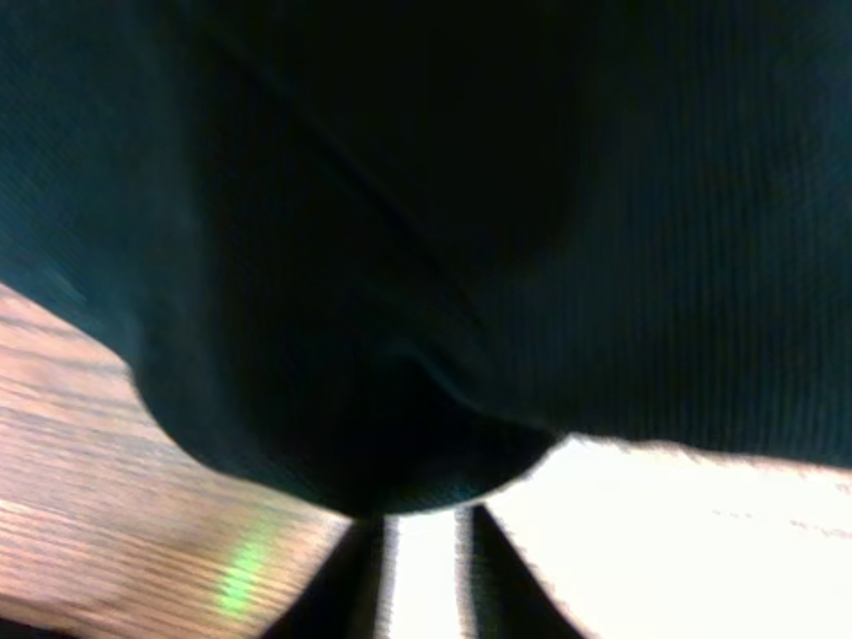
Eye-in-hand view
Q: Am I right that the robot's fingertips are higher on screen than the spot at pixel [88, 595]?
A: yes
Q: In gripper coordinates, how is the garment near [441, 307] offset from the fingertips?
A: 3 millimeters right, 31 millimeters up, 18 millimeters forward
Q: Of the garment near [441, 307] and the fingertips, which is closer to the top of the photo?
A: the garment near [441, 307]
